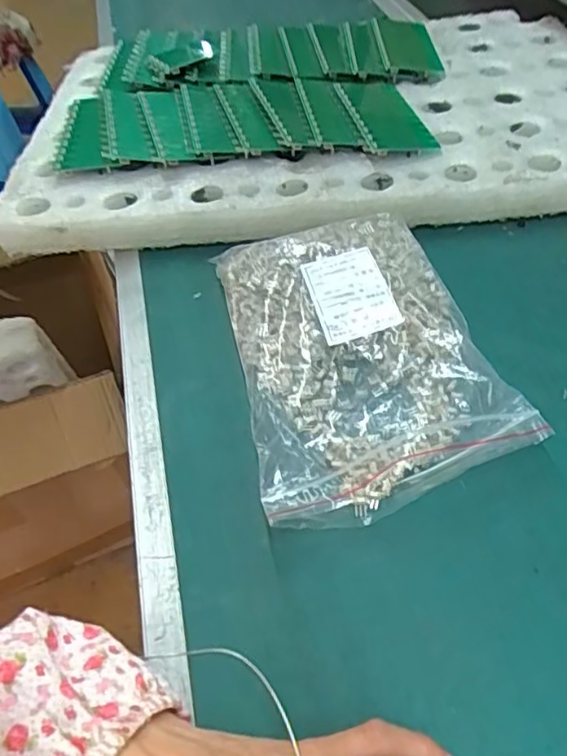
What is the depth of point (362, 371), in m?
0.387
